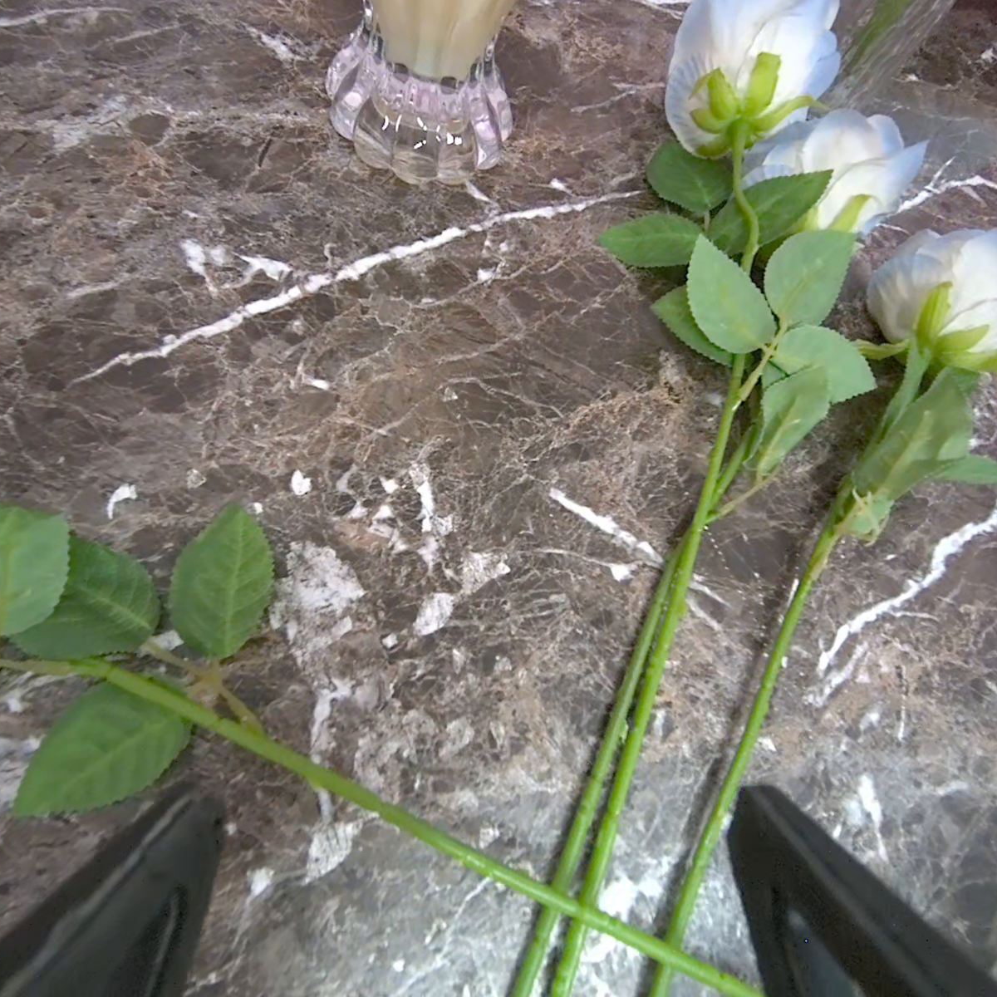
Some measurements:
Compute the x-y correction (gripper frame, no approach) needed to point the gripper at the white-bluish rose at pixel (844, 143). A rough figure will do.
To line the gripper up with the white-bluish rose at pixel (844, 143) in its own frame, it should move 17 centimetres to the right and 11 centimetres up.
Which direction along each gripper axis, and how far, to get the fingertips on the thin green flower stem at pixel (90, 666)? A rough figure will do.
Move the gripper 12 centimetres to the left, 4 centimetres down and 7 centimetres forward.
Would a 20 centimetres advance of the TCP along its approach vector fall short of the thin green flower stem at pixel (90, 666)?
no
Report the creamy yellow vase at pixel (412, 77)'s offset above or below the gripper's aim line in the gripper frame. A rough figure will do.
Around 13 centimetres up, I think.
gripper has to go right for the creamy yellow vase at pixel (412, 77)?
no
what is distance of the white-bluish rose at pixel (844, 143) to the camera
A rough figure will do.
Somewhere near 26 centimetres.
